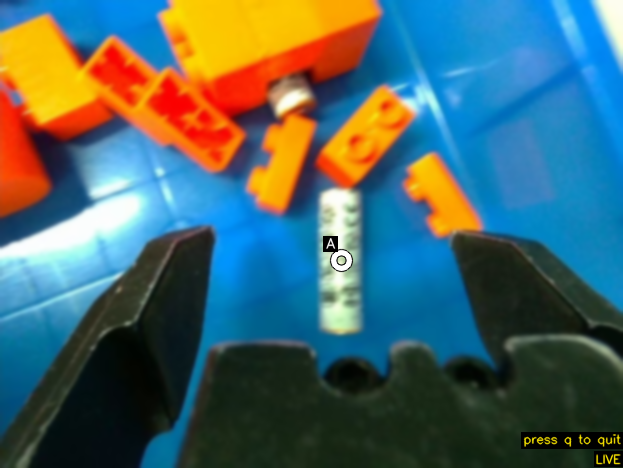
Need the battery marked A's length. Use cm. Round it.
5 centimetres

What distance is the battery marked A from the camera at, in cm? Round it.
13 centimetres

